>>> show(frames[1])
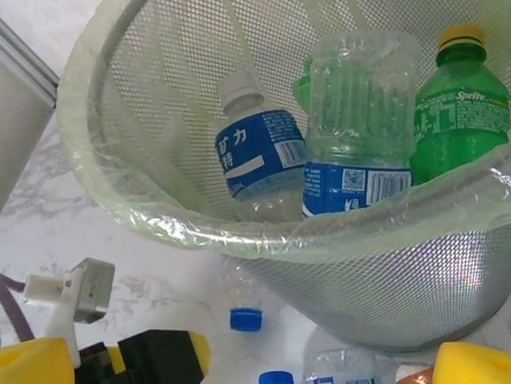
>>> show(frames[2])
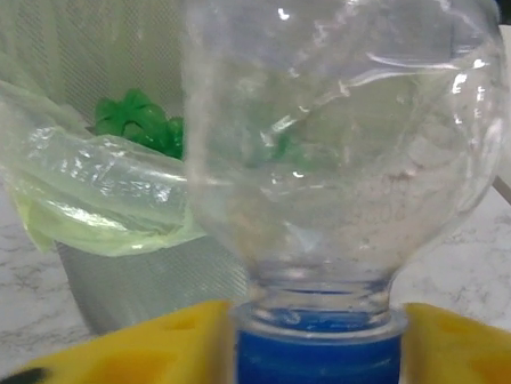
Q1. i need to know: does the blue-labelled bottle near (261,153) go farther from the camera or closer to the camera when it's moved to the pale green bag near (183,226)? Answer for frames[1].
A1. closer

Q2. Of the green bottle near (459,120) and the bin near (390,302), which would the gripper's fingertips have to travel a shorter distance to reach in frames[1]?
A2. the bin

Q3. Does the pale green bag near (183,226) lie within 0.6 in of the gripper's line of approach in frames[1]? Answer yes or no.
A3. no

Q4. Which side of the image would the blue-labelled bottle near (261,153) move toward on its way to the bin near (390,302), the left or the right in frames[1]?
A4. right

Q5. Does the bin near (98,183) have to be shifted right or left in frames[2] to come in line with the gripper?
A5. right

